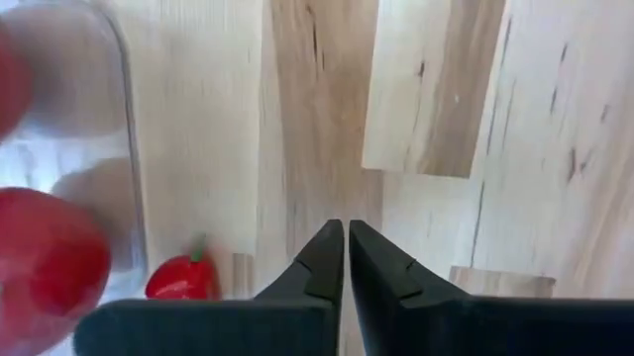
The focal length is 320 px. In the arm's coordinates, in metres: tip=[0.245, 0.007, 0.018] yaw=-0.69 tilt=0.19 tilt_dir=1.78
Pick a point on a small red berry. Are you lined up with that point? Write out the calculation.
Small red berry: pixel (182, 280)
Where the gripper would land: (352, 213)
Offset right in the image ≈ -0.067 m
Offset up in the image ≈ -0.026 m
Image right, in the arm's axes = (cos(yaw), sin(yaw)) = (cos(-0.69), sin(-0.69)) = (0.771, -0.637)
Image up, in the arm's axes = (-sin(yaw), cos(yaw)) = (0.637, 0.771)
Move = offset right * image right + offset up * image up = -0.067 * (0.771, -0.637) + (-0.026) * (0.637, 0.771) = (-0.068, 0.023) m
Goal = tip + move = (0.245, 0.007) + (-0.068, 0.023) = (0.177, 0.030) m
Distance to move = sqrt((-0.068)^2 + 0.023^2) = 0.072 m
Lined up (within 0.02 m)? 0.072 >= 0.02, so no
